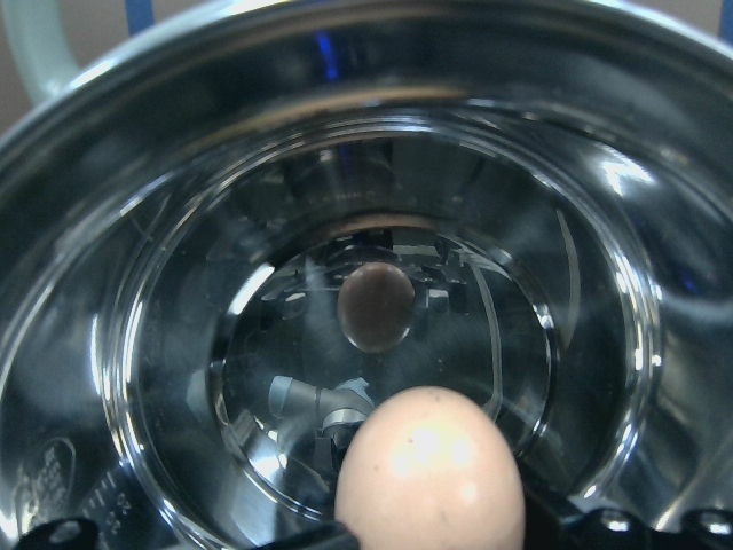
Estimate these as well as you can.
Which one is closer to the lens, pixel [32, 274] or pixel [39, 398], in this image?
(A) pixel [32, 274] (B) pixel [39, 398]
(A)

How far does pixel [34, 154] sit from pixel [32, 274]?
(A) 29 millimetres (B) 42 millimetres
(A)

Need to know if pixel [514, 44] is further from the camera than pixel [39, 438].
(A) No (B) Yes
(A)

